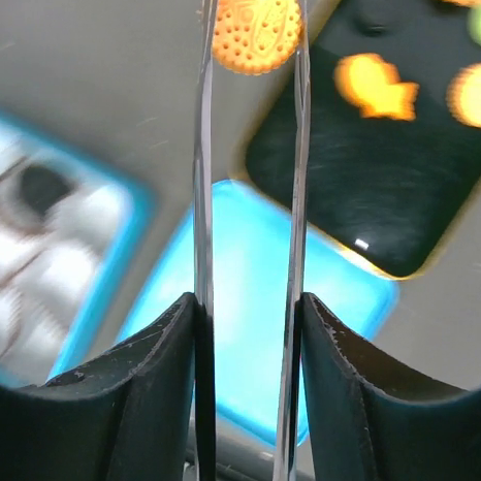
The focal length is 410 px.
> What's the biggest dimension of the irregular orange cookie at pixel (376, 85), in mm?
68
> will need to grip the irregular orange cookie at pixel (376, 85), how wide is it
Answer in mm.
48
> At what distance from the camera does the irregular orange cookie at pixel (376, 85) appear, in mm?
319
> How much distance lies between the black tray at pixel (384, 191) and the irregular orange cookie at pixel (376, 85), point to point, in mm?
85
